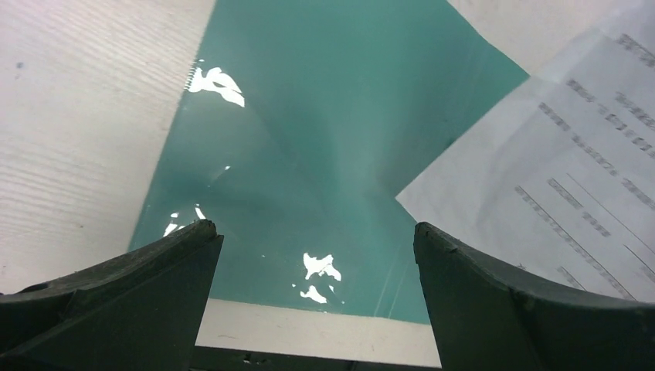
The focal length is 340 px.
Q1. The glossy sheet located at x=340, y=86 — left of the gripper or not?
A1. No

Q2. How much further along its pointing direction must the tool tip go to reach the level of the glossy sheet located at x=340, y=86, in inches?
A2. Approx. 6.1 in

